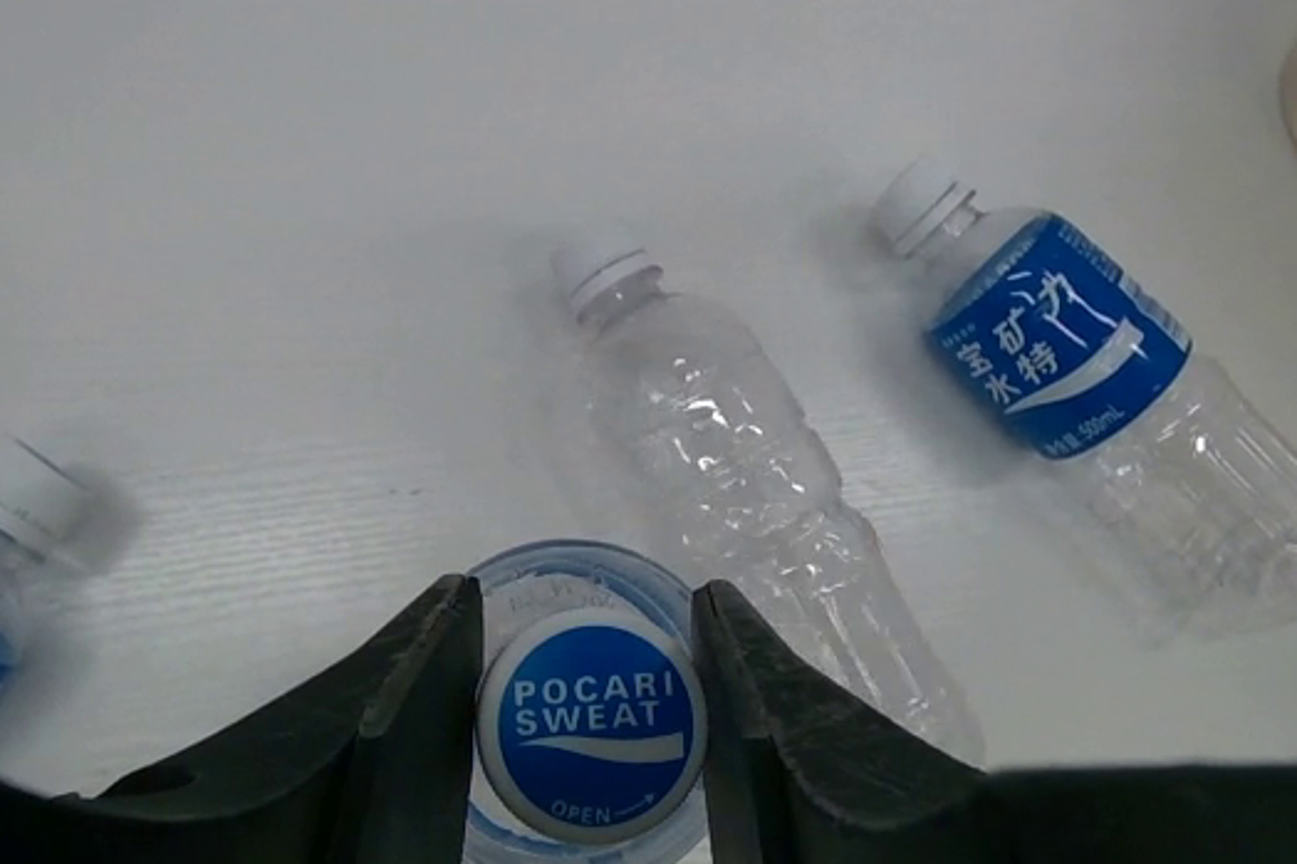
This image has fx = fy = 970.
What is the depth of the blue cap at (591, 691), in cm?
11.7
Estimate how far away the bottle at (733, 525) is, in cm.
35.5
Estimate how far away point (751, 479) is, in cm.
34.0
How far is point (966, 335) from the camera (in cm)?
33.7
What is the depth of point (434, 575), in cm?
31.8
